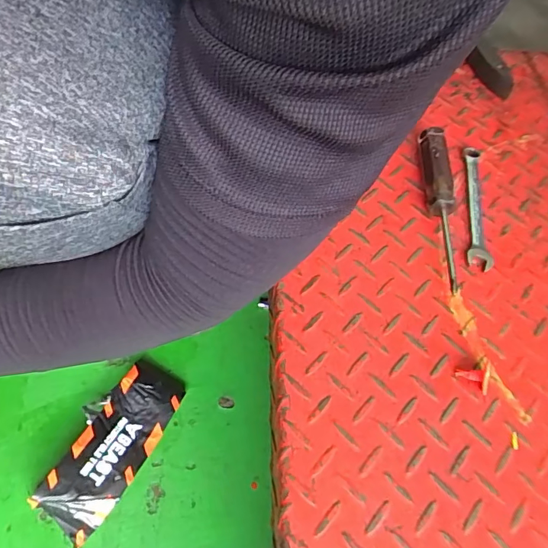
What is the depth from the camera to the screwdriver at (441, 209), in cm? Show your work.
Edge pixels: (429, 128), (457, 292)
Physical span across the view ≈ 15.7 cm
Apparent span = √((457 - 429)² + (292 - 128)²) = 166 px
Focal length ≈ 450 px
Depth = focal length · physical span / apparent span = 450 · 15.7 / 166 = 42.6 cm
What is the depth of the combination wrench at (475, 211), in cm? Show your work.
Edge pixels: (468, 147), (483, 271)
Physical span across the view ≈ 12.5 cm
Apparent span = √((483 - 468)² + (271 - 147)²) = 125 px
Depth = focal length · physical span / apparent span = 450 · 12.5 / 125 = 45.0 cm
